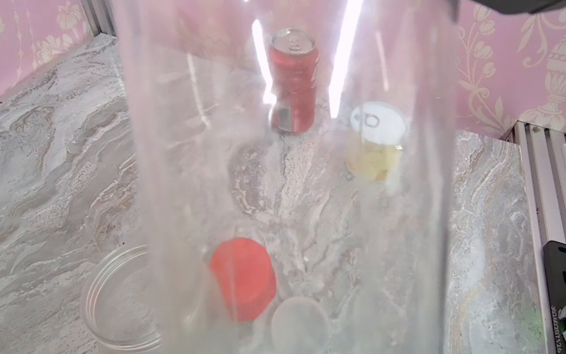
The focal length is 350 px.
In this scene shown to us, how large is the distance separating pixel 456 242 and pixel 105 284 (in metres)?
0.34

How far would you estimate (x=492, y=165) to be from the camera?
17.89 inches

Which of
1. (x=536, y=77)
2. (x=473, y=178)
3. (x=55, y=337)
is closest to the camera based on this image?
(x=55, y=337)

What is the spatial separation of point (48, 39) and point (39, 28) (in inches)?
0.79

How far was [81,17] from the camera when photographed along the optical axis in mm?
649

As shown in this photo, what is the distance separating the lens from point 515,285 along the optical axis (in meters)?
0.34

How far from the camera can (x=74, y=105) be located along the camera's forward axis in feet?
1.71

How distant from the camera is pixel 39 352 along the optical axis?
31.2cm

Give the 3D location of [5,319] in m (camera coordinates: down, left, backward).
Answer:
(0.118, 0.242, -0.331)

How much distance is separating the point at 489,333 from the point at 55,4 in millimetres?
740

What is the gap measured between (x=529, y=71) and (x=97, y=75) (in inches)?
25.07

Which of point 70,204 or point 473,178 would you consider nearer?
point 70,204

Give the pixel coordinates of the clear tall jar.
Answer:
[293,153]

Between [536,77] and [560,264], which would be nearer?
[560,264]

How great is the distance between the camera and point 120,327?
0.20 metres

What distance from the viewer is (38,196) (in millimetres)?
418

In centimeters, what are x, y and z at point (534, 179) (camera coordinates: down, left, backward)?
(0.3, -34.3, -44.1)

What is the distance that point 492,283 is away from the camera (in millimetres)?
345
